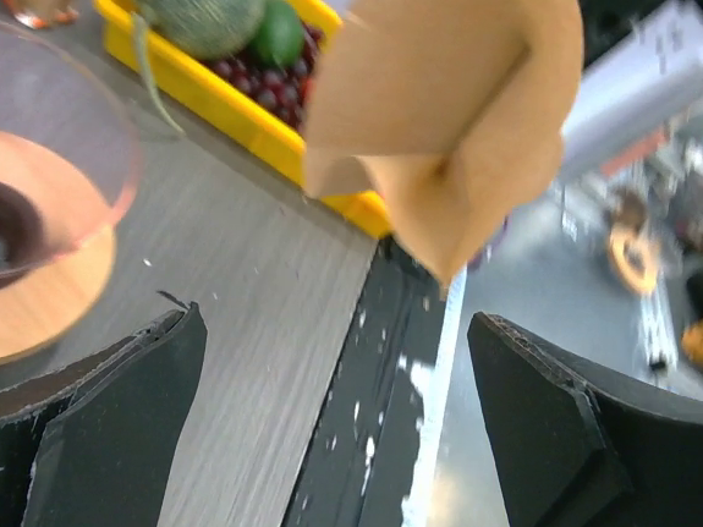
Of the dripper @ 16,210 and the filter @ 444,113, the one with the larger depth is the dripper.
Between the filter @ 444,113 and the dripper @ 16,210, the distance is 20.2 cm.
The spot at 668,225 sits 84.4 cm from the camera.
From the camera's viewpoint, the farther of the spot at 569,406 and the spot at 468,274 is the spot at 468,274.
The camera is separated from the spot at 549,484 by 9.5 cm.
